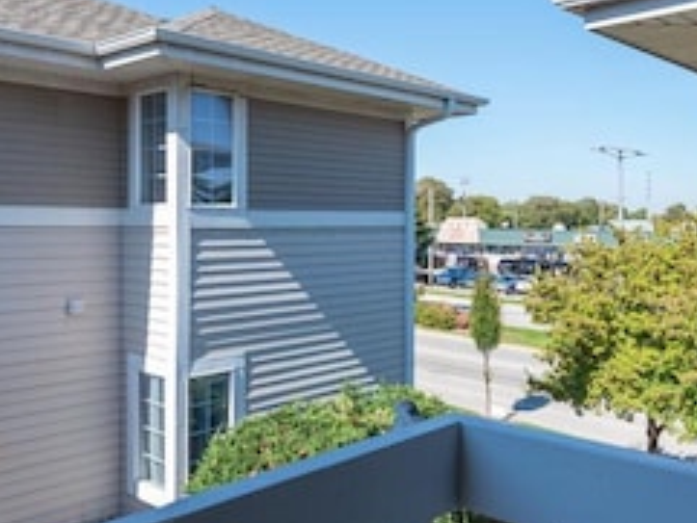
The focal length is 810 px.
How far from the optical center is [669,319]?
10.7 m

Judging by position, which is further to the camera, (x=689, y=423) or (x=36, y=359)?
(x=689, y=423)

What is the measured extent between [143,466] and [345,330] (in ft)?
8.39

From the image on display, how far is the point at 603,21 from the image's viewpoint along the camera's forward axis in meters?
4.60

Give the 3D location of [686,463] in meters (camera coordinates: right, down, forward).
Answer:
(0.47, 0.28, 1.15)

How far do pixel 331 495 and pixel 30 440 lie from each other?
22.4 feet

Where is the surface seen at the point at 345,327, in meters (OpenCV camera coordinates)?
(-0.05, 0.73, 8.81)

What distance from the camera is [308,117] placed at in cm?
835

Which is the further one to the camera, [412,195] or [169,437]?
[412,195]

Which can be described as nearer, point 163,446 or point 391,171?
point 163,446

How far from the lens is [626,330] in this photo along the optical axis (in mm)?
11148

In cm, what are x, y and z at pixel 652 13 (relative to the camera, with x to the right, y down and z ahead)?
(159, -130, 439)

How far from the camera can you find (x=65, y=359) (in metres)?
7.45

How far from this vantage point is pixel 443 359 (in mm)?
22848

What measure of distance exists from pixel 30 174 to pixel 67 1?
225cm

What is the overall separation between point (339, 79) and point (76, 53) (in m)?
2.48

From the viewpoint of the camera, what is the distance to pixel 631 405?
10.8 m

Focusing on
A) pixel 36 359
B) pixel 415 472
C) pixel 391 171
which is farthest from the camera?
pixel 391 171

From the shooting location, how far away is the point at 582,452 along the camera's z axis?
1.25m

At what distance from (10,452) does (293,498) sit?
22.3 feet

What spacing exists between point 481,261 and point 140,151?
34896mm

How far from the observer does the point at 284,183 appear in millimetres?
8118

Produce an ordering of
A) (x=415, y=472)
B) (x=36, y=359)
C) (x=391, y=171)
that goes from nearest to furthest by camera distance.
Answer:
(x=415, y=472) < (x=36, y=359) < (x=391, y=171)
